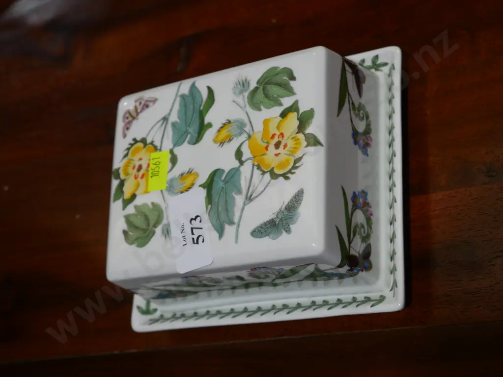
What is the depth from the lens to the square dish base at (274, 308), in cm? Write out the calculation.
Opposite edges: (347, 55), (347, 314)
Real span parallel to the image plane ≈ 16.8 cm
Apparent span = 314 - 55 = 259 px
Focal length ≈ 960 px
Distance from the camera = focal length * real span / apparent span = 960 * 16.8 / 259 = 62.3 cm
